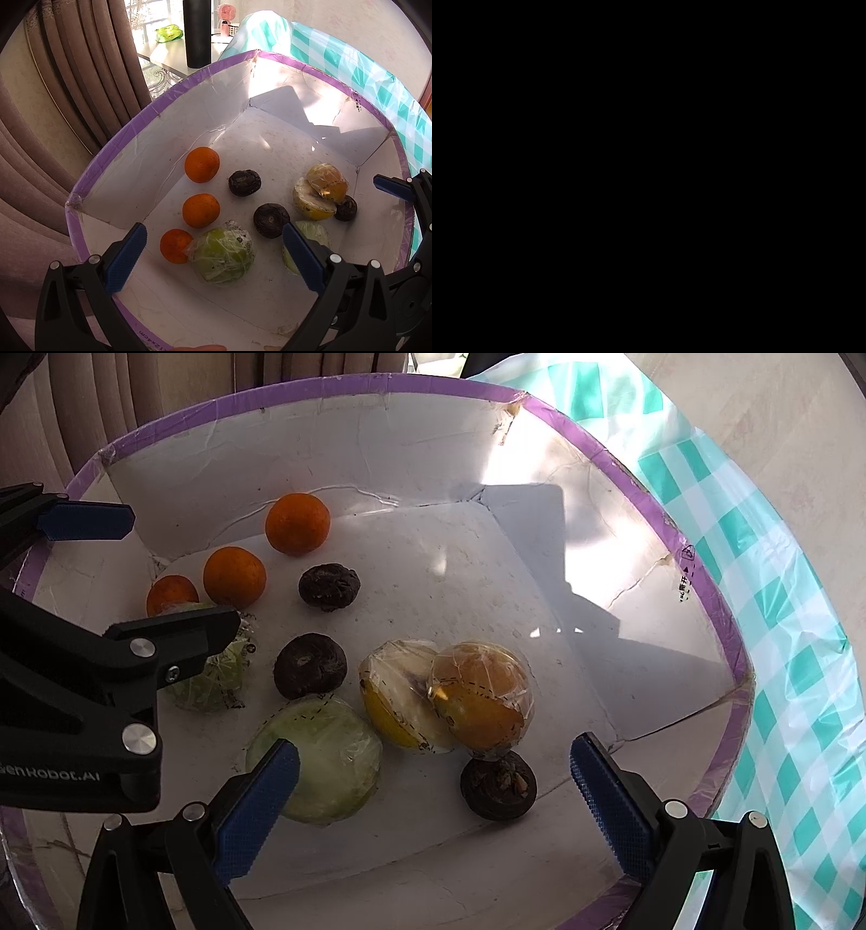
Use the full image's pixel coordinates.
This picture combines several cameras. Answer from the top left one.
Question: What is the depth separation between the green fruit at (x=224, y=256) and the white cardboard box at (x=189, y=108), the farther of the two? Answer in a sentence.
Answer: My estimate is 41 mm.

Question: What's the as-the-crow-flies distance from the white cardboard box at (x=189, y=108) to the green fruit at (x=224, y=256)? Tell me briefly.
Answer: Looks like 153 mm.

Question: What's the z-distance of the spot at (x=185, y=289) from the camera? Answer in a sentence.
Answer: The camera is 153 mm from the spot at (x=185, y=289).

